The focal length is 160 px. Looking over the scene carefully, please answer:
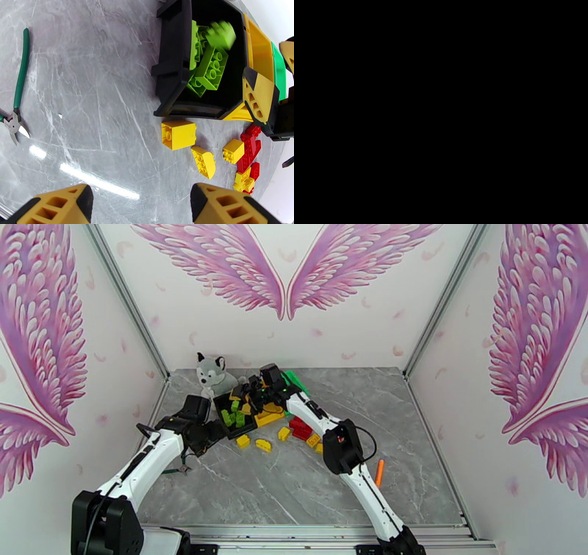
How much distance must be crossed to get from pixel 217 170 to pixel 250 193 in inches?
9.27

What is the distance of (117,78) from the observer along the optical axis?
0.627 ft

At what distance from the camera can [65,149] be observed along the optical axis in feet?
0.59

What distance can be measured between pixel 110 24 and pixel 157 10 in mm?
74

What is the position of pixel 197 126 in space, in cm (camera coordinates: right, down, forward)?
(9.1, 1.8, 24.6)

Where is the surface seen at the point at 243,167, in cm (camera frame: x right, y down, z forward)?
(24.5, 12.6, 29.6)

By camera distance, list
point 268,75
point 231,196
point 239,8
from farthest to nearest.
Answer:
point 239,8
point 268,75
point 231,196

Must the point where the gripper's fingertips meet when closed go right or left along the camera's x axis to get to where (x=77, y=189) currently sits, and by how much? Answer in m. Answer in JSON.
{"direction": "left", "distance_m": 0.041}

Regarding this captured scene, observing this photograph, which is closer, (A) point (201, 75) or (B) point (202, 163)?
(A) point (201, 75)

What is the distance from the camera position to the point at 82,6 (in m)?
0.16

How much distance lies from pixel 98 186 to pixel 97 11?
24.6 centimetres

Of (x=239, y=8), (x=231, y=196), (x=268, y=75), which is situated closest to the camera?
(x=231, y=196)

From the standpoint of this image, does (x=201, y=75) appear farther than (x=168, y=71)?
Yes

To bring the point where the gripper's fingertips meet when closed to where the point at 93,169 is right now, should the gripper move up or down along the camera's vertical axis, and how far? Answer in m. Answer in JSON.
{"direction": "down", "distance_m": 0.026}

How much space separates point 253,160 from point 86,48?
0.43m

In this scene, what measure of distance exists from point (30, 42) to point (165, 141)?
237 mm

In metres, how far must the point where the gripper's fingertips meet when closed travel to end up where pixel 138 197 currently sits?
0.16

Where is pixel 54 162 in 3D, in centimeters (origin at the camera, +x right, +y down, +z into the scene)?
(-11.9, 6.3, 17.6)

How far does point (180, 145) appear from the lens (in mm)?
201

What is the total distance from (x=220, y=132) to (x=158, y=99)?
0.15m

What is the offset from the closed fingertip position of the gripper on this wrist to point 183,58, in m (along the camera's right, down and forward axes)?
(0.035, -0.100, 0.041)

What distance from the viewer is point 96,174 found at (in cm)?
19.9

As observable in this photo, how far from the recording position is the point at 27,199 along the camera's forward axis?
6.40 inches

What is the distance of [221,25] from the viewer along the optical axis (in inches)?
6.38

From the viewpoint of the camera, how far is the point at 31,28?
13.6 centimetres

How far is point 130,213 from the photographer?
0.23 meters
